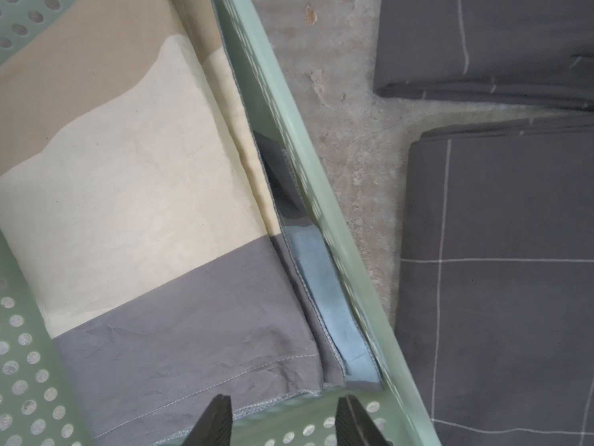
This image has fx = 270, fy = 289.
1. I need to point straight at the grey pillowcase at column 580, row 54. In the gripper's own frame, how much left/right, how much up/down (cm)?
It's 15.9 cm to the right and 11.0 cm up in the gripper's frame.
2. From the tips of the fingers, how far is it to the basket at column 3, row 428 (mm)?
I estimate 205 mm.
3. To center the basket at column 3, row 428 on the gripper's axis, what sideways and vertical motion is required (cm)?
Aligning the claw with the basket at column 3, row 428 in gripper coordinates takes 18.2 cm to the left and 8.5 cm down.
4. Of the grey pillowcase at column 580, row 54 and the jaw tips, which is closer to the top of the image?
The grey pillowcase at column 580, row 54 is nearer the top of the image than the jaw tips.
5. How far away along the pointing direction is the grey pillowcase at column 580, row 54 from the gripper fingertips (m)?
About 0.114 m, forward only.
